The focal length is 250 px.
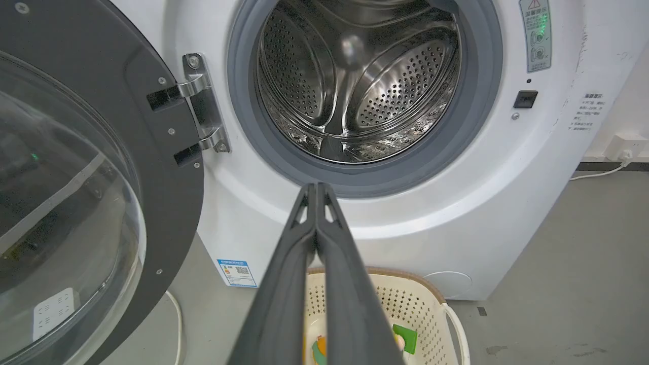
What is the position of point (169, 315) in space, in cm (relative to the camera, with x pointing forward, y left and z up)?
(59.0, 36.7, -34.2)

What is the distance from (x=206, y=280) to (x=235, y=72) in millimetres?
577

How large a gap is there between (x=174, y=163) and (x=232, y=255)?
28.9cm

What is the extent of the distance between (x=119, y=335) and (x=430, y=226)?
1.553ft

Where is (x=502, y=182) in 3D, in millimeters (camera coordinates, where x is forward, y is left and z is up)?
(347, -265, -9)

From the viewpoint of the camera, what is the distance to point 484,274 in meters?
0.47

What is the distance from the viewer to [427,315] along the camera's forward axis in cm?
45.8

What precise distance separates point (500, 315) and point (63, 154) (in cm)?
79.4

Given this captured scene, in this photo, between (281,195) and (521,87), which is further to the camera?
(281,195)

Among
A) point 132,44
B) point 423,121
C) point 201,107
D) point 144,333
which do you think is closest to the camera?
point 132,44

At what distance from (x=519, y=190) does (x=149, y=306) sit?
0.56 m

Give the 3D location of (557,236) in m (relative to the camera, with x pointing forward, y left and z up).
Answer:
(0.676, -0.693, -0.175)

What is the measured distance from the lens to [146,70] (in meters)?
0.25

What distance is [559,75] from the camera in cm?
26.5

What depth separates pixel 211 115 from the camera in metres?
0.35

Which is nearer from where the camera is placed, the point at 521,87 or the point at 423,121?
the point at 521,87

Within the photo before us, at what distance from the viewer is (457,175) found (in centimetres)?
36.7

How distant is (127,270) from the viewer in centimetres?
24.7

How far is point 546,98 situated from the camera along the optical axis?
0.937ft

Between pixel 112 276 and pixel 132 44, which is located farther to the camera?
pixel 112 276

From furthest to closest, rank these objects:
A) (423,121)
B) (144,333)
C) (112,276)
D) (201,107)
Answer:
(144,333) → (423,121) → (201,107) → (112,276)

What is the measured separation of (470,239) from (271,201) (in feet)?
1.16

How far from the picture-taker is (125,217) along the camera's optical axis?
272 mm
